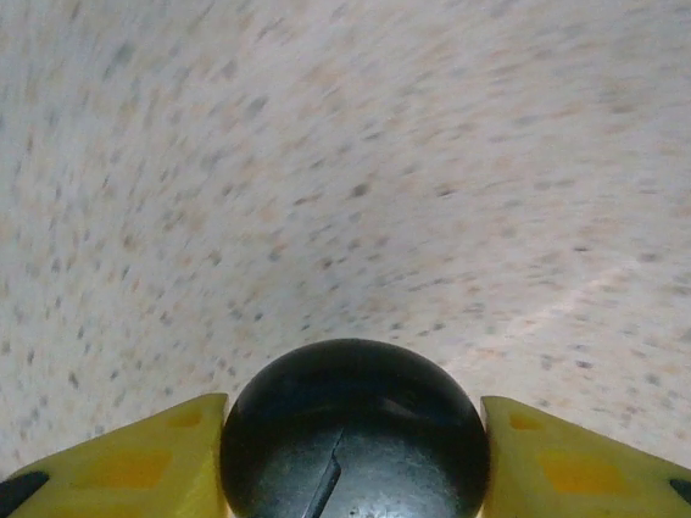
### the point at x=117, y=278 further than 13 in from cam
no

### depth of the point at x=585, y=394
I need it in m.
around 0.147 m

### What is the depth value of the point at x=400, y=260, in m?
around 0.138 m

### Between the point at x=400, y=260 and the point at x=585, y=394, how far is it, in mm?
around 72 mm

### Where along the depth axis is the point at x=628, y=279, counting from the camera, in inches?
around 5.5 in

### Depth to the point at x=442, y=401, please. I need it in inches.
around 3.0 in

